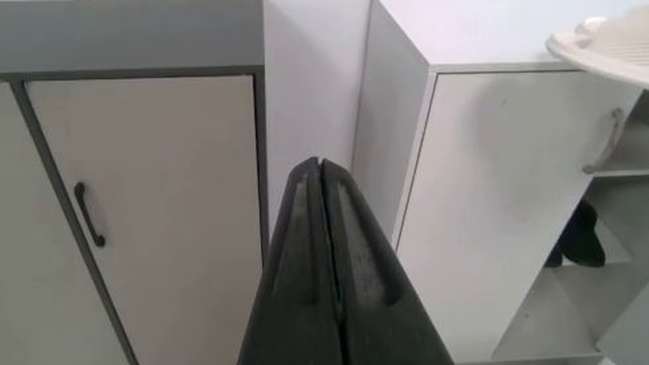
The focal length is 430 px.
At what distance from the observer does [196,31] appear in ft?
1.67

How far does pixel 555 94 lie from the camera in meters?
0.51

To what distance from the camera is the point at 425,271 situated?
0.69 metres

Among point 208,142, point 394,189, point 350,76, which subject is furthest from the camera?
point 350,76

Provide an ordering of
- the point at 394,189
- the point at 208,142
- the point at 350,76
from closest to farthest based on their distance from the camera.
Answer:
the point at 208,142
the point at 394,189
the point at 350,76

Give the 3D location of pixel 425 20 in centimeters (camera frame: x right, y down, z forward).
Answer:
(12.5, -20.4, 57.1)

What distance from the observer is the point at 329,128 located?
829 millimetres

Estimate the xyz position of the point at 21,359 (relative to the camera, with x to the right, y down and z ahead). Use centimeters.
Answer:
(-54.2, 31.7, 72.9)

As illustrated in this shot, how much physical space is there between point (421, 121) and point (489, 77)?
0.08 metres

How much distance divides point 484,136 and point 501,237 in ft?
0.64

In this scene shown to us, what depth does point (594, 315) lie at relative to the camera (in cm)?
94.5

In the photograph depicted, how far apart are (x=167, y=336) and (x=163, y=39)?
1.619ft

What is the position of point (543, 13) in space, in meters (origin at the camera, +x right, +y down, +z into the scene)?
(0.288, -0.224, 0.615)

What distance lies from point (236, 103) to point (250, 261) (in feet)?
0.82

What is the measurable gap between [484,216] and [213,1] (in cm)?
47.9

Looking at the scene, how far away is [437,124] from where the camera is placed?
50.4cm

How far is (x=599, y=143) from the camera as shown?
0.56 metres

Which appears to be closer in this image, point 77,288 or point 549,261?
point 77,288

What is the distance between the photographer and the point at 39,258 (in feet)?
1.87

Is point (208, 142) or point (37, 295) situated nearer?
point (208, 142)

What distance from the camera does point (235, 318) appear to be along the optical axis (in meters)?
0.70

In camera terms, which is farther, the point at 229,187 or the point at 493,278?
the point at 493,278

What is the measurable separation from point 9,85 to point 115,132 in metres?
0.11
